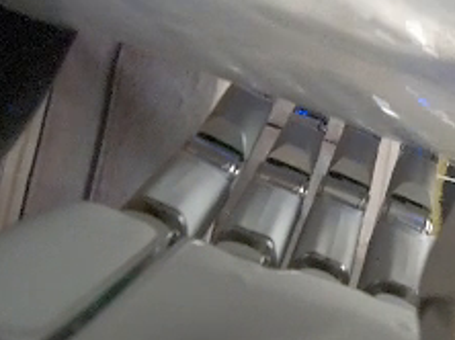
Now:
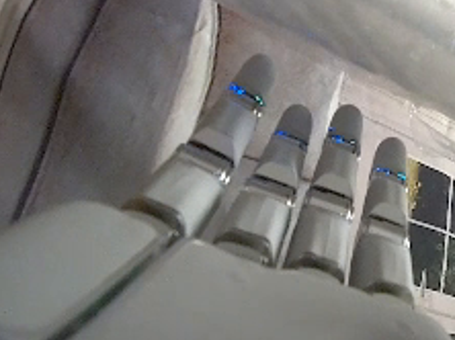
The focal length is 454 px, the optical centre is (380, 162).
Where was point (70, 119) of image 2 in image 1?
[122, 107]
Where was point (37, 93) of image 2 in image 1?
[88, 83]
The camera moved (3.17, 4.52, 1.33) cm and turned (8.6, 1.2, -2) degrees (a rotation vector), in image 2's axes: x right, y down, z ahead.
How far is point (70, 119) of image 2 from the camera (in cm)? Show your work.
Same point in image 1: (122, 107)
Lens distortion: small
Without the rotation = (122, 107) rotated by (-8.6, -1.2, 2) degrees = (112, 166)
Shift in y = 166 - 119 = 47 px
Pixels from centre = 166 - 162 = 4 px
Depth = (focal length * move down - pixels from centre * move ahead) / shift = (454 * 4.52 - 4 * 1.33) / 47 = (2052.08 - 5.32) / 47 = 2046.76 / 47 = 43.5 cm
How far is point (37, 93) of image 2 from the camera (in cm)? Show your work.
Same point in image 1: (88, 83)
Lens distortion: small, but non-square pixels can throw off triangulation
Depth by eye ≈ 42.0 cm
